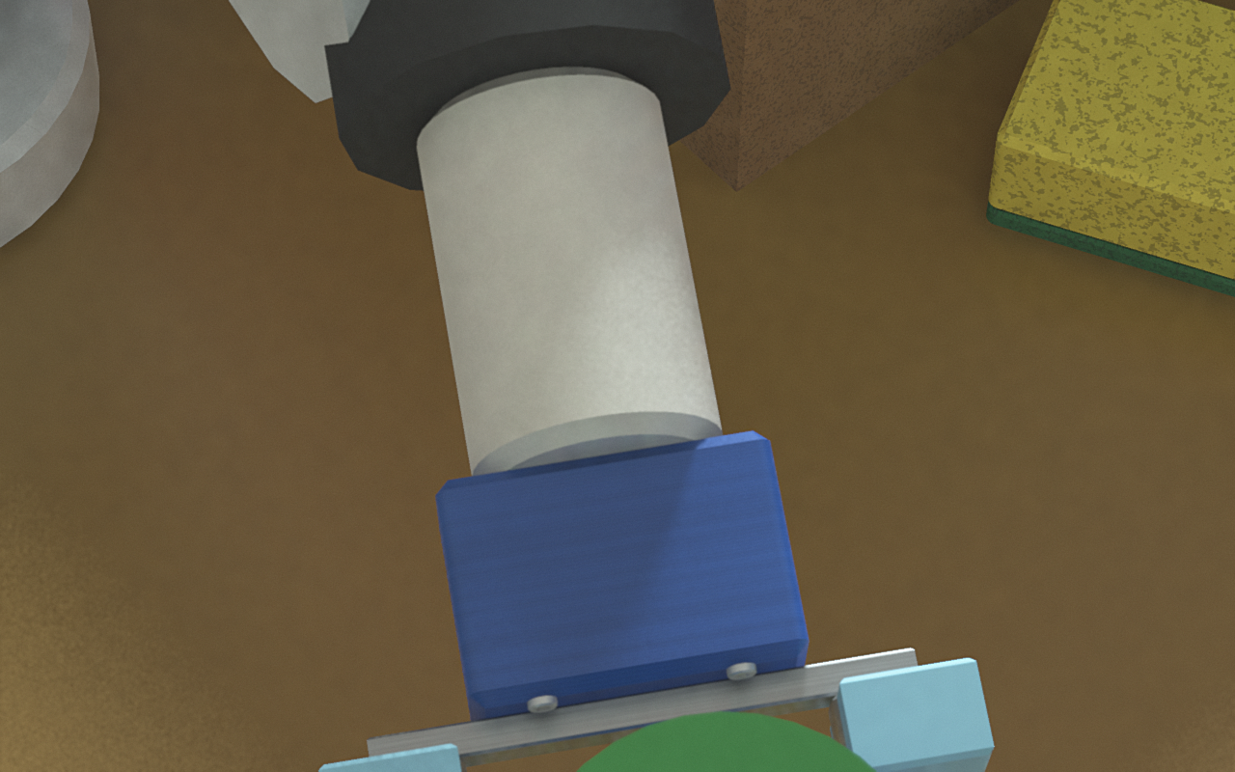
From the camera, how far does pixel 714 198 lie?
102.0 centimetres

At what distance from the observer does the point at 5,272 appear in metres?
1.003

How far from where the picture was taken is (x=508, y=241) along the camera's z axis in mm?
678

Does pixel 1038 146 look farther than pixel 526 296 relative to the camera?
Yes

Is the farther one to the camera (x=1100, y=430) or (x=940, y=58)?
(x=940, y=58)

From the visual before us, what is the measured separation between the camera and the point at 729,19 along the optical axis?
3.190 feet

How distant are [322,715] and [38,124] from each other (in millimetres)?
173

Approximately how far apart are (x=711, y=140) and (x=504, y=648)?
1.225 feet

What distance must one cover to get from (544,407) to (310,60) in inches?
3.71

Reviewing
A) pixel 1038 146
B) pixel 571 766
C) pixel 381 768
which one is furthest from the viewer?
pixel 1038 146

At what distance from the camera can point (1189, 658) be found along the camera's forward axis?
940 mm

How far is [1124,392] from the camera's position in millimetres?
985

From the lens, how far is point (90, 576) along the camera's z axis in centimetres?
95.0

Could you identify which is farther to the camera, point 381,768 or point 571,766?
point 571,766

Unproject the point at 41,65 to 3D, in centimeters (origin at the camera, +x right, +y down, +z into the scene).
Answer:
(-14.6, -8.1, 99.8)

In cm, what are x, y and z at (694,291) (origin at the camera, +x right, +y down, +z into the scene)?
(1.3, -1.6, 69.1)

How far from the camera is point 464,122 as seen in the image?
2.257 feet

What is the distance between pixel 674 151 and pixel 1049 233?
10.0cm

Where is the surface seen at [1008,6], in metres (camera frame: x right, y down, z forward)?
(0.105, -0.102, 1.058)

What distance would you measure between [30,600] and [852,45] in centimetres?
25.3

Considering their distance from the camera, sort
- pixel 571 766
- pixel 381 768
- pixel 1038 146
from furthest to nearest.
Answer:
pixel 1038 146, pixel 571 766, pixel 381 768

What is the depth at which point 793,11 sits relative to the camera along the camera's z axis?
97.9 centimetres

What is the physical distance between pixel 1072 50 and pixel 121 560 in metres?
0.273
